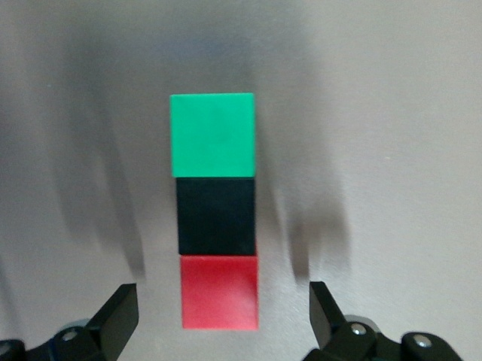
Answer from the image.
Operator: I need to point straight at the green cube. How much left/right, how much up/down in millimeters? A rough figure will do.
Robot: Left 3mm; up 88mm.
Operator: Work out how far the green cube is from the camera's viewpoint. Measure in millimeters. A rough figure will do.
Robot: 125mm.
